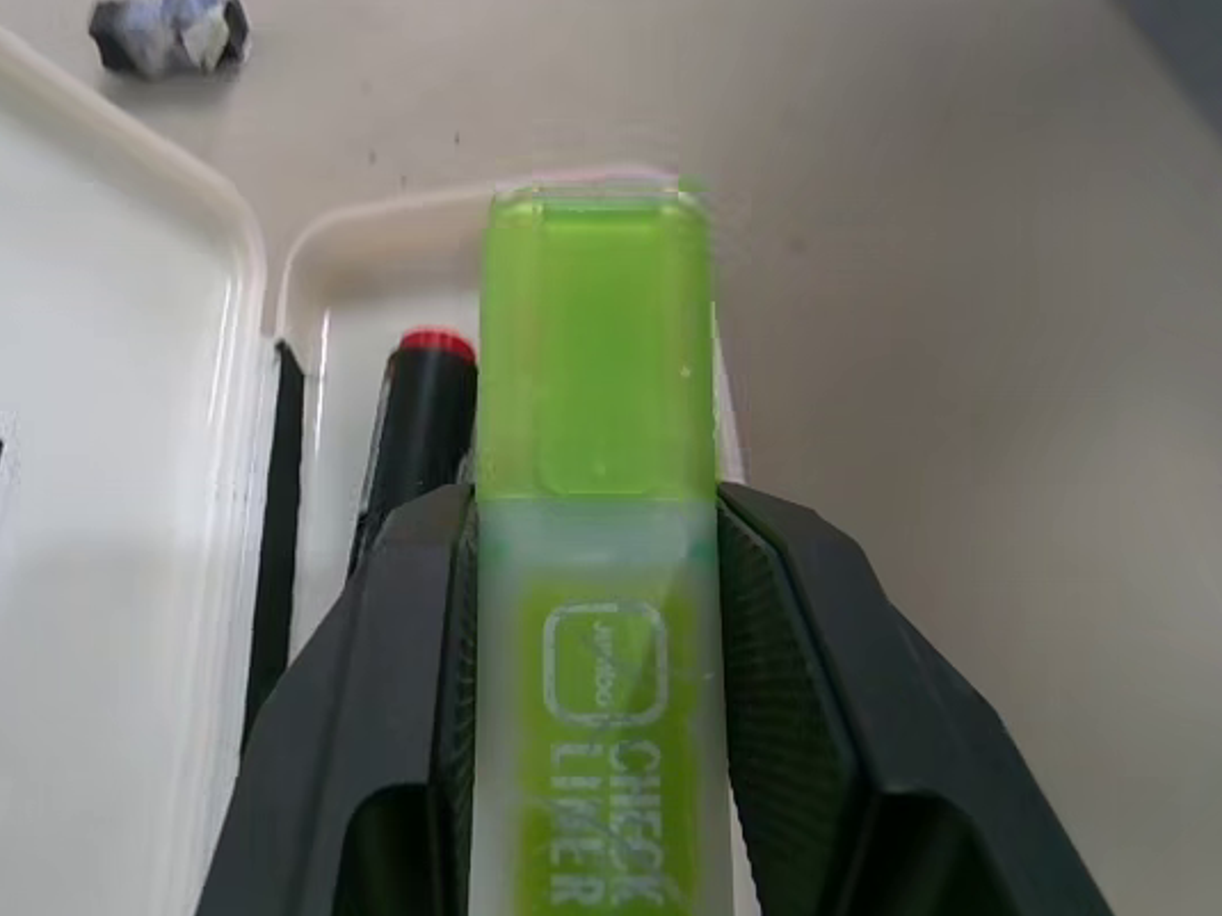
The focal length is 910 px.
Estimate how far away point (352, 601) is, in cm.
7.3
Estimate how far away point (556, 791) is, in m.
0.081
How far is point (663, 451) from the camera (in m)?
0.089
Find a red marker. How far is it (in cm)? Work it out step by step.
Position in the image: (400, 428)
Opposite edges: (370, 445), (460, 462)
Apparent size = √((460 − 370)² + (462 − 445)²) = 92 px
Actual size ≈ 1.7 cm
Depth = focal length × actual size ÷ apparent size = 910 × 1.7 ÷ 92 = 16.8 cm
